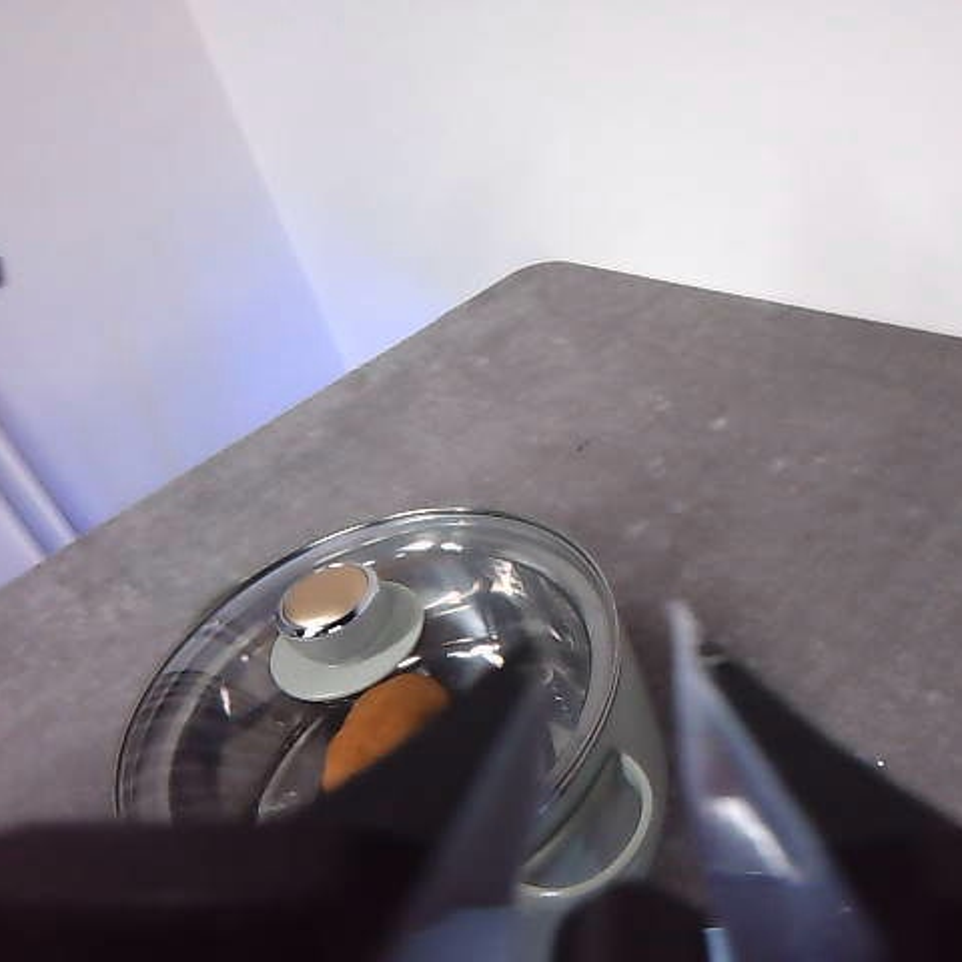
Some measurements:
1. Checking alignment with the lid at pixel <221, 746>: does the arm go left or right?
Left.
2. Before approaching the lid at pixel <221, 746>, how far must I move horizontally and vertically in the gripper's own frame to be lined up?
Left by 20.0 cm, down by 22.1 cm.
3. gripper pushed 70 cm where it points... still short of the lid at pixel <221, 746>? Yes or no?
No.
